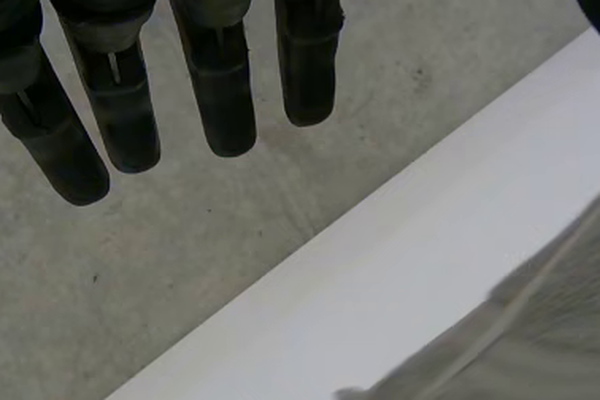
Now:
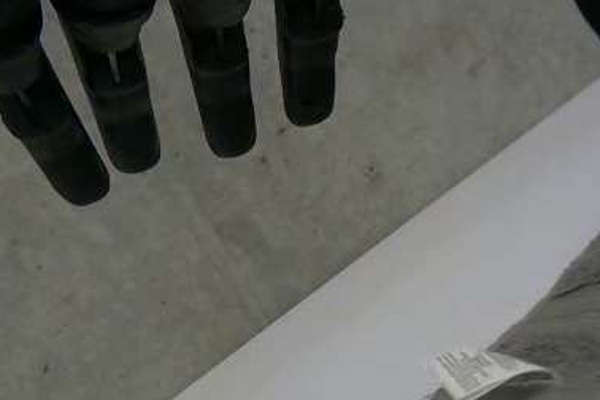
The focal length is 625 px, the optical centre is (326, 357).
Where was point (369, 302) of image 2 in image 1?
[421, 205]
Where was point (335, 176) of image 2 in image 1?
[382, 80]
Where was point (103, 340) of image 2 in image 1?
[151, 249]
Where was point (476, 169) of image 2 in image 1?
[529, 72]
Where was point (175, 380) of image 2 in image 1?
[222, 290]
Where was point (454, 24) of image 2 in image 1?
out of view
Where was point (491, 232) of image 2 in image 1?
[550, 130]
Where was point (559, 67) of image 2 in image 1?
out of view
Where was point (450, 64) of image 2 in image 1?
out of view
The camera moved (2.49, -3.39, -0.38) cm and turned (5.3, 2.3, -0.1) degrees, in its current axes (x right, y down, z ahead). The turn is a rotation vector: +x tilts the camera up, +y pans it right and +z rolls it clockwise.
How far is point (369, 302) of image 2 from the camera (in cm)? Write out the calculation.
Same point in image 1: (421, 205)
Lens distortion: small
Without the rotation = (421, 205) rotated by (-5.3, -2.3, 0.1) degrees = (394, 266)
Parallax in y = 266 - 302 = -36 px
Pixels from centre = 266 - 357 = -91 px
Depth = (focal length * move down - pixels from centre * move ahead) / parallax = (625 * (-3.39) - (-91) * (-0.38)) / (-36) = (-2118.75 - 34.58) / (-36) = -2153.33 / (-36) = 59.8 cm
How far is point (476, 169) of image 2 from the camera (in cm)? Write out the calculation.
Same point in image 1: (529, 72)
Lens distortion: small
Without the rotation = (529, 72) rotated by (-5.3, -2.3, 0.1) degrees = (495, 142)
Parallax in y = 142 - 169 = -27 px
Pixels from centre = 142 - 357 = -215 px
Depth = (focal length * move down - pixels from centre * move ahead) / parallax = (625 * (-3.39) - (-215) * (-0.38)) / (-27) = (-2118.75 - 81.7) / (-27) = -2200.45 / (-27) = 81.5 cm
